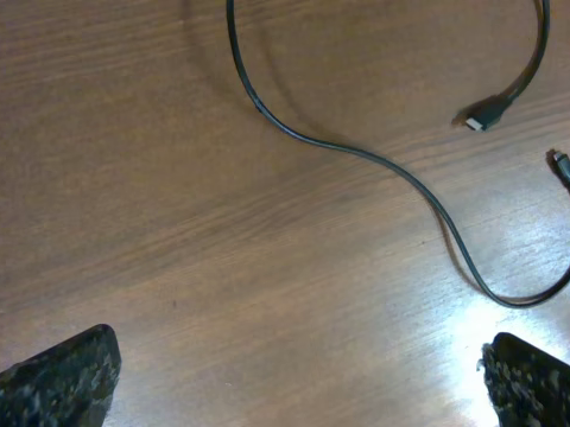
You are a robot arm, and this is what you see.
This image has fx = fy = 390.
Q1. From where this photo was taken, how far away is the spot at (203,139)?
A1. 33.9 cm

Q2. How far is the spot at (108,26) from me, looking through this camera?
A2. 32.1 cm

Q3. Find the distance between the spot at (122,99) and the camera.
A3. 32.8 cm

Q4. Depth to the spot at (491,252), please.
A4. 38.5 cm

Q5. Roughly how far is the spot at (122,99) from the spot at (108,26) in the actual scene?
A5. 5.8 cm

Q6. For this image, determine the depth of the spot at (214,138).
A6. 34.0 cm

